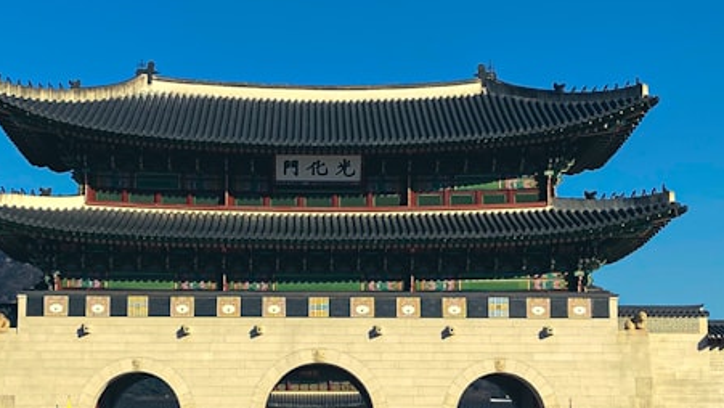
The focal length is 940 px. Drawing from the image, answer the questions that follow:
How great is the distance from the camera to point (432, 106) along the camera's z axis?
3992 centimetres

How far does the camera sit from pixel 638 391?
1320 inches

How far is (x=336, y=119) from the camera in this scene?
39.1 meters

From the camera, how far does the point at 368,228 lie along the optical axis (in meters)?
34.3

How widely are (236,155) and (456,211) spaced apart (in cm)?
862

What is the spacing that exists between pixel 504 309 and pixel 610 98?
28.9 feet

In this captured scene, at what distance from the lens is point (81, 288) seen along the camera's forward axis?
110ft

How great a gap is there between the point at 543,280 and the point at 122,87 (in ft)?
61.1

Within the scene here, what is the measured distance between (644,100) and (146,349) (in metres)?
19.8

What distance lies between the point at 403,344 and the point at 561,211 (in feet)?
25.2

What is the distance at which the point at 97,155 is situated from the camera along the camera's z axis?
3541 cm

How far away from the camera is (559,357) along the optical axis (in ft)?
110

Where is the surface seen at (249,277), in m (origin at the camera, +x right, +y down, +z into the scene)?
(-4.11, 2.67, 34.15)

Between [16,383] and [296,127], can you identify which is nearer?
[16,383]

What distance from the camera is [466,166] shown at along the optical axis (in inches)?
1442

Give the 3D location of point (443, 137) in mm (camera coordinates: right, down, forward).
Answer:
(2983, -2419, 35403)

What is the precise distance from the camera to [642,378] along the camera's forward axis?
111 feet

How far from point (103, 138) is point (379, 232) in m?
10.5

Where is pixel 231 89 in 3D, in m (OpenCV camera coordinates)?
(-5.68, -4.96, 41.30)
